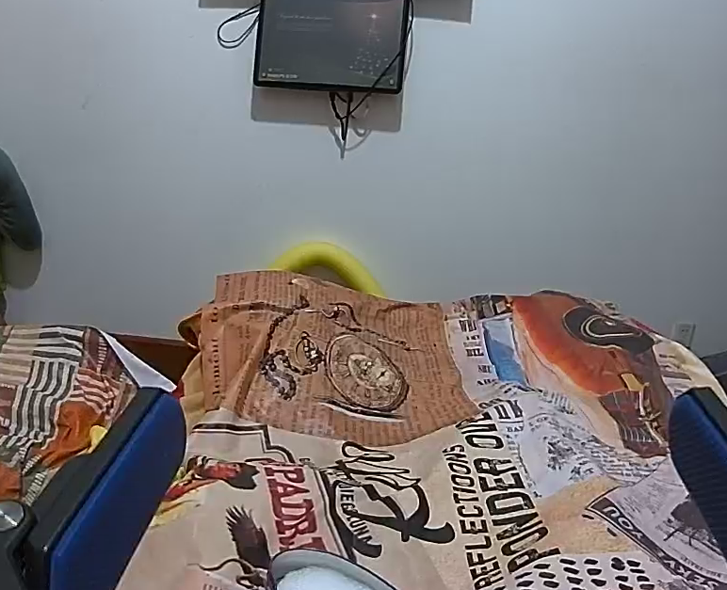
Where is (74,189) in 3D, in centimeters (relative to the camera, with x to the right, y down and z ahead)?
(-89.3, -29.7, 159.9)

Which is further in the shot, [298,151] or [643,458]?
[298,151]

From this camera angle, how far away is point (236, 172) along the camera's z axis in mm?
1596

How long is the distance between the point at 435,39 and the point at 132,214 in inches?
40.11

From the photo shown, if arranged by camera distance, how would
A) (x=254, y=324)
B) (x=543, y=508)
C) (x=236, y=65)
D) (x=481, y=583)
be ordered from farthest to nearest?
(x=236, y=65) > (x=254, y=324) > (x=543, y=508) > (x=481, y=583)

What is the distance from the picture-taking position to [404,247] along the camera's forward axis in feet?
5.48

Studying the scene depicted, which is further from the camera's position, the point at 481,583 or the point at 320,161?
the point at 320,161

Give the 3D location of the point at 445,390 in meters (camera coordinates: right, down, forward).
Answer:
(0.121, 0.143, 0.852)

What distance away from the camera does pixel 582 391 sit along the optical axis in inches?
32.54

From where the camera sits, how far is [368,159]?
158.9cm

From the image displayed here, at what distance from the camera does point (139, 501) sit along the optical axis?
0.318ft

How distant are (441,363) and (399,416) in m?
0.16

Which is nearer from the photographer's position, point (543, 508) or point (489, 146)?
point (543, 508)

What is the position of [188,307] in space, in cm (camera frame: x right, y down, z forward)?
(-53.6, 4.5, 172.2)

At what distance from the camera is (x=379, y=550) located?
17.52 inches

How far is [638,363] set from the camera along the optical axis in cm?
84.6

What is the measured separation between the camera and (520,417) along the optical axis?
65.5cm

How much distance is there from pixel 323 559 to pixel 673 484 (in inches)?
13.78

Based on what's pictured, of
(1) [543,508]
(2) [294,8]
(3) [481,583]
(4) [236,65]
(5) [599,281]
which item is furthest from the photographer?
(5) [599,281]

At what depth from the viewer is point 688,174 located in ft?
5.27

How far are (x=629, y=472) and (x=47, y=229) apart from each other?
5.666 ft

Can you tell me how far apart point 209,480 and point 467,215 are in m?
1.30

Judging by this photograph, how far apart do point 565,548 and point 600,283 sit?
147.3 cm
